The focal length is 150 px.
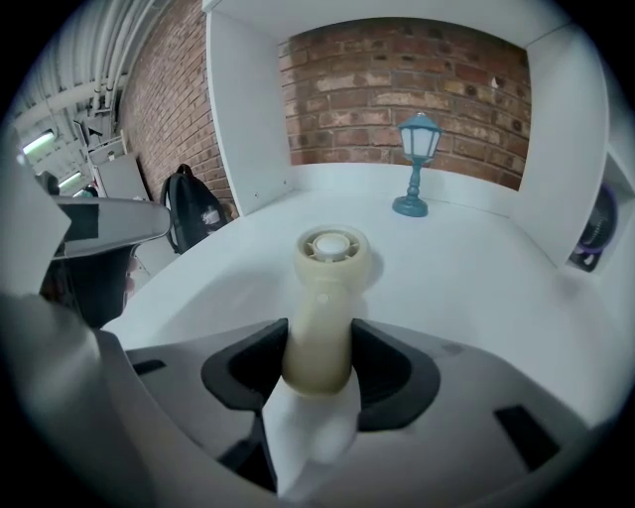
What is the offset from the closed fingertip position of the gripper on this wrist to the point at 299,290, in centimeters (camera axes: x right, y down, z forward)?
(-1.2, -0.7, 5.0)

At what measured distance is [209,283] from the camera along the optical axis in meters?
0.172

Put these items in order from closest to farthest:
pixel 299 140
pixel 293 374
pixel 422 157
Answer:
pixel 293 374 → pixel 422 157 → pixel 299 140

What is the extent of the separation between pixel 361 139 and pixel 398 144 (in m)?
0.114

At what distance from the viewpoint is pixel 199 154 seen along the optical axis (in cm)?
67.8

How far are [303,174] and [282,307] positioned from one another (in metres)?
0.444

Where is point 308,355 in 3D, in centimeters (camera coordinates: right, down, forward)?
(-0.5, 6.3, 7.6)

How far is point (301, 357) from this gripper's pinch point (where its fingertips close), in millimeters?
33

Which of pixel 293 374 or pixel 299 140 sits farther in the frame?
pixel 299 140

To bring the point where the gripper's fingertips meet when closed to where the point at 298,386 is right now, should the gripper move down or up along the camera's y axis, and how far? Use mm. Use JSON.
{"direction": "down", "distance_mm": 28}

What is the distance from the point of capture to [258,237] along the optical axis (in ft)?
0.843

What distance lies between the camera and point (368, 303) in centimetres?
13.3

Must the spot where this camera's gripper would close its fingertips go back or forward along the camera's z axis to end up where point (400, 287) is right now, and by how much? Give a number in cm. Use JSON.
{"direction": "forward", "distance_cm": 3.7}

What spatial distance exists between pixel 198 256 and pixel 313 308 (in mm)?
245

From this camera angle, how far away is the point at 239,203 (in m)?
0.323

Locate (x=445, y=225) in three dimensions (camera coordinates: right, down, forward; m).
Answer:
(0.245, -0.041, 0.232)

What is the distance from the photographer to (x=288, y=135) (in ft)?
1.552

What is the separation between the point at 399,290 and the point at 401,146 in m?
0.448

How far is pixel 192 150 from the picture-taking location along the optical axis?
680 millimetres

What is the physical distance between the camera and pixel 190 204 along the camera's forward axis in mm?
529

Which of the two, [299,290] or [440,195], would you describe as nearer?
[299,290]

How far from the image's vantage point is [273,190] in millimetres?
416

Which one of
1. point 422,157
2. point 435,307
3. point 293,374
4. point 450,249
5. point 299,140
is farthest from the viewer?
point 299,140

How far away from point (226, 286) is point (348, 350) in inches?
6.25

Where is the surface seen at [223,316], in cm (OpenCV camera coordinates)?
(-9.7, 7.2, 13.4)

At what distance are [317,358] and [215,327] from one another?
0.371ft

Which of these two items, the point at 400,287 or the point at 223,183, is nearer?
the point at 400,287
